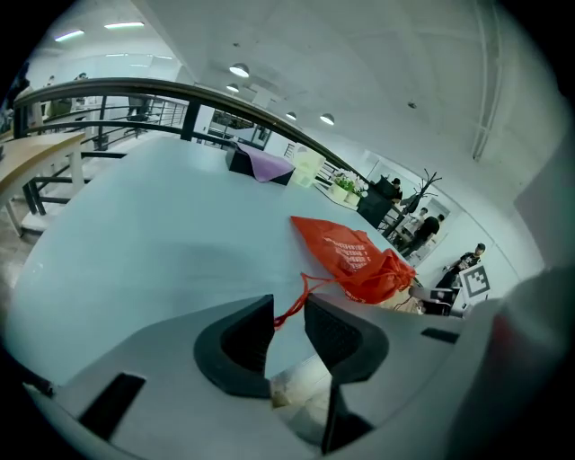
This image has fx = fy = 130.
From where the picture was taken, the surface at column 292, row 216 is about 0.34 metres away.
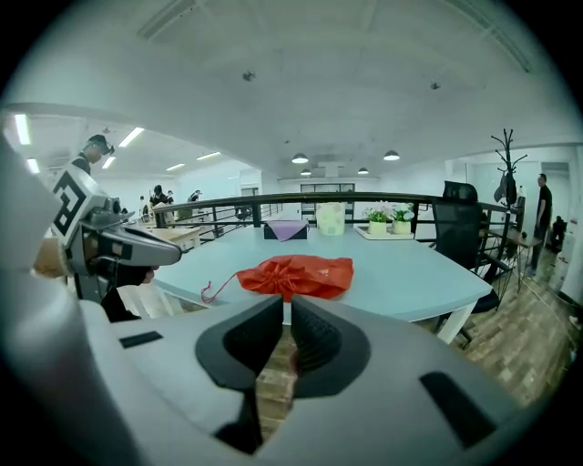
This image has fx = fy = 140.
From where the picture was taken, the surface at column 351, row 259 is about 0.40 metres away.
